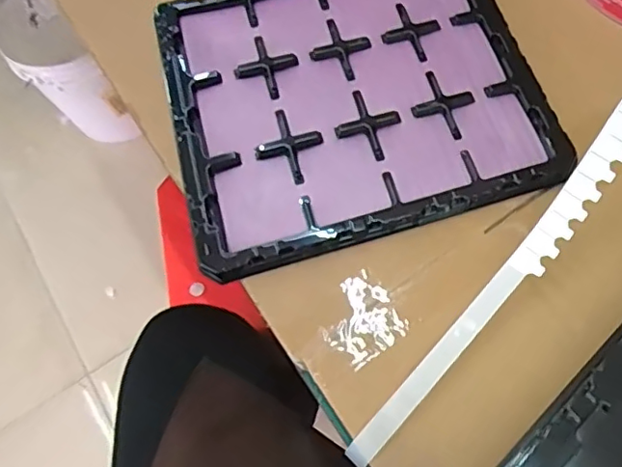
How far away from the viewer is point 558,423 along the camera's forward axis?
1.314ft

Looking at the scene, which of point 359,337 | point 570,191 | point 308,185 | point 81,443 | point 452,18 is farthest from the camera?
point 81,443

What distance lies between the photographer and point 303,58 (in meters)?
0.63

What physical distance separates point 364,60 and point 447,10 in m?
0.12

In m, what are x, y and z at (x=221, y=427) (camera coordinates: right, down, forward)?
(-0.076, 0.175, 0.553)

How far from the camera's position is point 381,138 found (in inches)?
22.78

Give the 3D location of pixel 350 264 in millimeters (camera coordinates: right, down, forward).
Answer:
(39, 29, 538)

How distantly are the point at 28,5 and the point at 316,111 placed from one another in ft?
2.37

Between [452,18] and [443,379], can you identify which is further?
[452,18]

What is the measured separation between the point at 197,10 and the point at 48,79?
741 millimetres

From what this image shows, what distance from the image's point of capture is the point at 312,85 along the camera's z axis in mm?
617

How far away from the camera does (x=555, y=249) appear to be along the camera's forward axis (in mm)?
470

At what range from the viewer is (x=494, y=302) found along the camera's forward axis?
1.585 feet

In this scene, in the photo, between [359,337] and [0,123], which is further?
[0,123]

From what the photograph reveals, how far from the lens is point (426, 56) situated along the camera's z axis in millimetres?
614

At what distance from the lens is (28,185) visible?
151.2 cm

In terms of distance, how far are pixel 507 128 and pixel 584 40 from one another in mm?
151

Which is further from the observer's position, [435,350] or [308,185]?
[308,185]

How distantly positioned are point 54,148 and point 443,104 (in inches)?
46.52

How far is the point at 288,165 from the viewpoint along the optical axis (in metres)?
0.58

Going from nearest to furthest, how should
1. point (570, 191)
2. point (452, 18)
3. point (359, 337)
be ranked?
1. point (570, 191)
2. point (359, 337)
3. point (452, 18)

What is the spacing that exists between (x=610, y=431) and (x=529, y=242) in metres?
0.16

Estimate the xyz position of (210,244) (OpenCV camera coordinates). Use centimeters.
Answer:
(-8.6, 0.9, 54.2)
